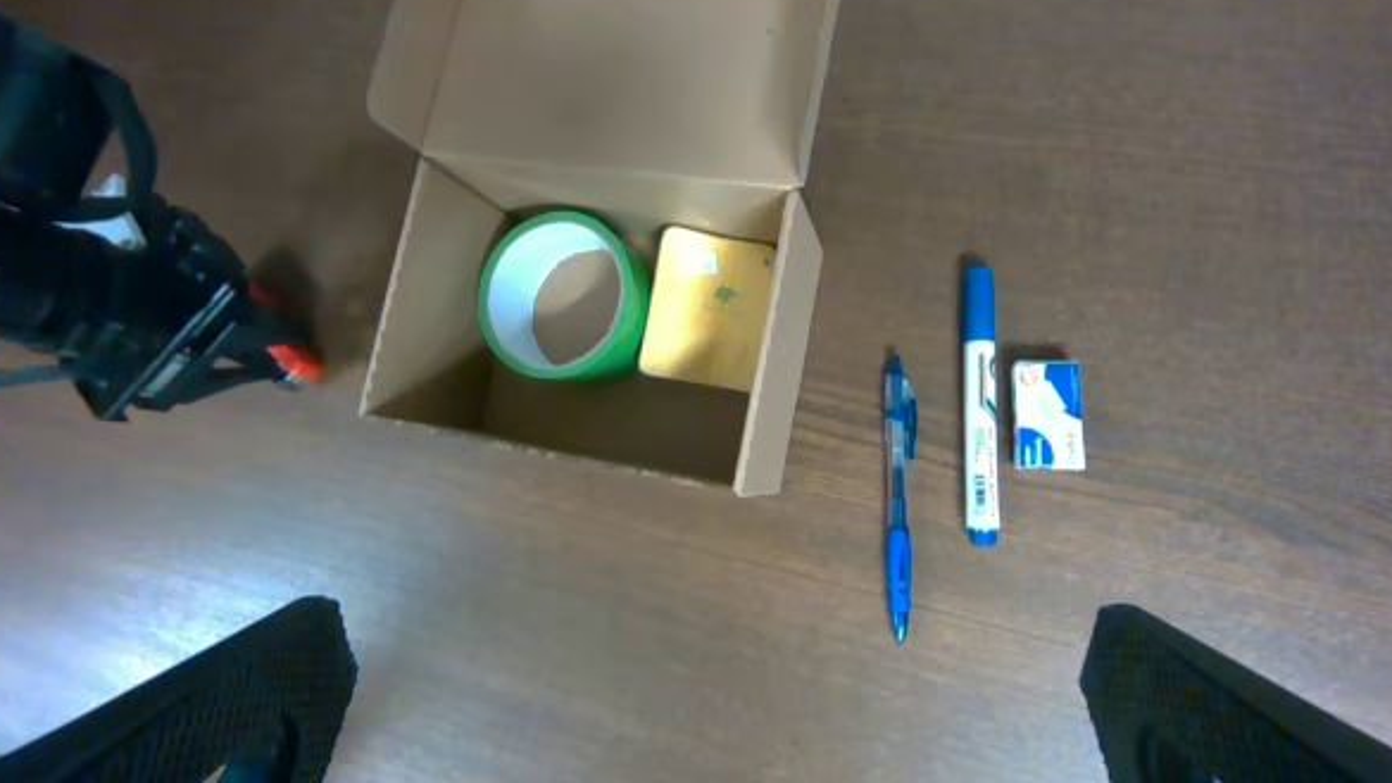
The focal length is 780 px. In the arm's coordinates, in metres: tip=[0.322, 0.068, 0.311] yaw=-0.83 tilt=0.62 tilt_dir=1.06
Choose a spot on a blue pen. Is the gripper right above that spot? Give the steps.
Blue pen: pixel (900, 401)
Spot straight below the gripper: (861, 515)
Gap right in the picture ≈ 0.021 m
Gap up in the picture ≈ 0.059 m
Picture right, in the arm's axes = (cos(yaw), sin(yaw)) = (cos(-0.83), sin(-0.83)) = (0.675, -0.738)
Picture up, in the arm's axes = (-sin(yaw), cos(yaw)) = (0.738, 0.675)
Move = gap right * picture right + gap up * picture up = 0.021 * (0.675, -0.738) + 0.059 * (0.738, 0.675) = (0.058, 0.024) m
Target = tip + move = (0.322, 0.068) + (0.058, 0.024) = (0.380, 0.092) m
Length of the move = sqrt(0.058^2 + 0.024^2) = 0.063 m
Lined up (within 0.02 m)? 0.063 >= 0.02, so no
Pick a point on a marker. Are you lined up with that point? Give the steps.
Marker: pixel (979, 351)
Spot straight below the gripper: (861, 515)
Gap right in the picture ≈ 0.061 m
Gap up in the picture ≈ 0.082 m
Picture right, in the arm's axes = (cos(yaw), sin(yaw)) = (cos(-0.83), sin(-0.83)) = (0.675, -0.738)
Picture up, in the arm's axes = (-sin(yaw), cos(yaw)) = (0.738, 0.675)
Move = gap right * picture right + gap up * picture up = 0.061 * (0.675, -0.738) + 0.082 * (0.738, 0.675) = (0.102, 0.010) m
Target = tip + move = (0.322, 0.068) + (0.102, 0.010) = (0.424, 0.078) m
Length of the move = sqrt(0.102^2 + 0.010^2) = 0.102 m
Lined up (within 0.02 m)? 0.102 >= 0.02, so no
